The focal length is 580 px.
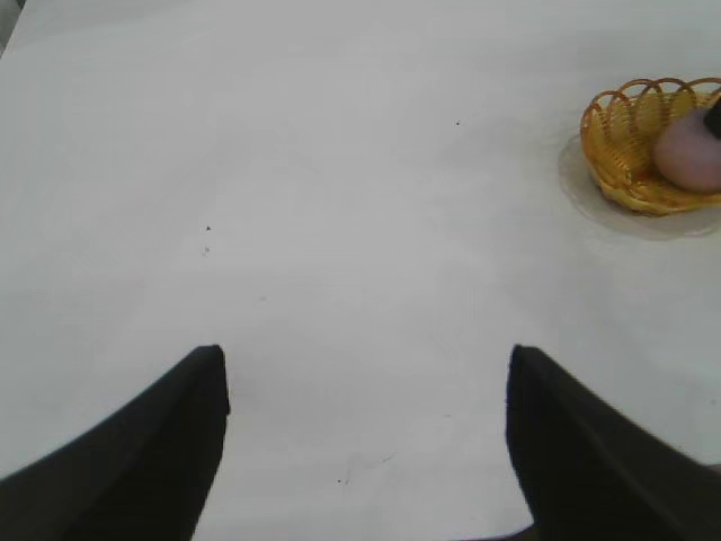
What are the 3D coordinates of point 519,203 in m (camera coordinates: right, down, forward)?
(0.117, -0.040, 0.449)

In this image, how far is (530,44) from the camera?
562mm

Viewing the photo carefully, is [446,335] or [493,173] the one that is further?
[493,173]

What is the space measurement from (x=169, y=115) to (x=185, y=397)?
44.8cm

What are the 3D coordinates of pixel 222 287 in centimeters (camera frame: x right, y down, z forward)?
(-10.0, 2.2, 40.1)

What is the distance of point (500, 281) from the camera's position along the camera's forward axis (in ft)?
1.338

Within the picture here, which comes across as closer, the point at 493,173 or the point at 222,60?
the point at 493,173

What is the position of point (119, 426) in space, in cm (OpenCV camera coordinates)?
(-3.6, 2.5, 8.5)

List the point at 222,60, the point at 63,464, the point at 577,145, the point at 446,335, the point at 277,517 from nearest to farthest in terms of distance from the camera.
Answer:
the point at 63,464 < the point at 277,517 < the point at 446,335 < the point at 577,145 < the point at 222,60

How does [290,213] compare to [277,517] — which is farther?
[290,213]

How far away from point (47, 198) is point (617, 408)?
42.5 cm

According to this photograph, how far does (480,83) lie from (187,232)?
0.951 feet

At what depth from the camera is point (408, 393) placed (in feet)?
1.180

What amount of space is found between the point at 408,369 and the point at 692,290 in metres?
0.208

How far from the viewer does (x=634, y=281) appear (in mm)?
409

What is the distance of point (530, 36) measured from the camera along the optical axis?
1.868 feet

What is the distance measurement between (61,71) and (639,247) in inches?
20.00

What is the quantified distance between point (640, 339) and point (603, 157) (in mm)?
138

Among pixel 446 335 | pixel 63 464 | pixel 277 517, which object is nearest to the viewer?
pixel 63 464

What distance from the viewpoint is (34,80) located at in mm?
518

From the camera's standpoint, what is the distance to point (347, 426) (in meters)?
0.347

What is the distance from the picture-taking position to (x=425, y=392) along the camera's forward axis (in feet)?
1.182

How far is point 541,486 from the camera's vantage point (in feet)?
0.353
